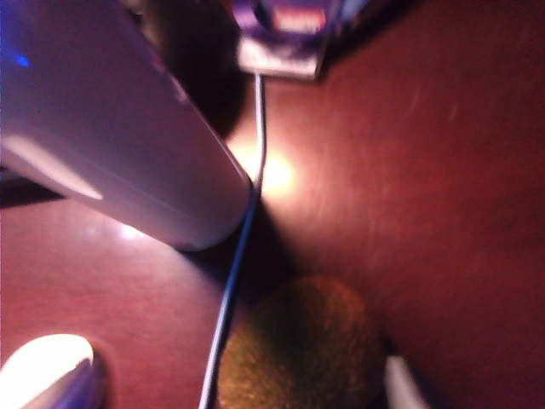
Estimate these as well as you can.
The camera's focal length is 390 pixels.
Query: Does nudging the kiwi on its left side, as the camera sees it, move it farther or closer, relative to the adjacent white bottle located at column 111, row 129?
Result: Farther
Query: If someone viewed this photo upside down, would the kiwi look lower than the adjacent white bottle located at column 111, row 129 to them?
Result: No
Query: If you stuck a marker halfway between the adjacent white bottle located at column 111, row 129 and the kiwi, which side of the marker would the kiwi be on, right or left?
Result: Right
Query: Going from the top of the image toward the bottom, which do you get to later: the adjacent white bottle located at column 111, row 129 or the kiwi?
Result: The kiwi
